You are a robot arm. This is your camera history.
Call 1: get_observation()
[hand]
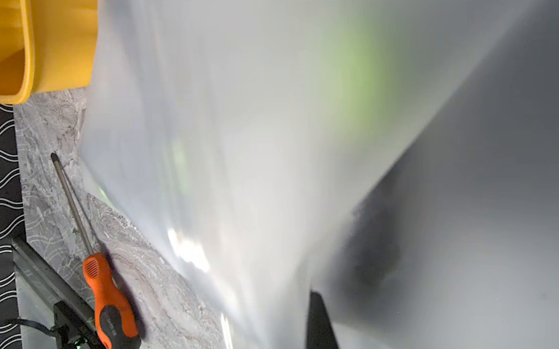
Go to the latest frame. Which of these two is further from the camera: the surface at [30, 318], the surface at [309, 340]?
the surface at [30, 318]

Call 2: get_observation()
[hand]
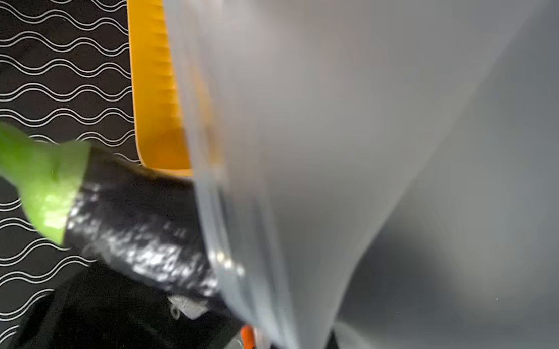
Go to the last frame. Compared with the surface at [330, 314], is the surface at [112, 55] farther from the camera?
yes

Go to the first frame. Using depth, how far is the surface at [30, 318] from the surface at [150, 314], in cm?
39.1 cm

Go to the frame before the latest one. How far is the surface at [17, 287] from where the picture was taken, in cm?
67.0 cm

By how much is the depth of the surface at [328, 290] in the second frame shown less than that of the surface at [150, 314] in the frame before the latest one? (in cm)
27.0 cm

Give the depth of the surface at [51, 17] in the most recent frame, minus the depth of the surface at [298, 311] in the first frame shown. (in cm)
51.0 cm

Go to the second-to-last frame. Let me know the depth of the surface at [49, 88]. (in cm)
29.2 cm

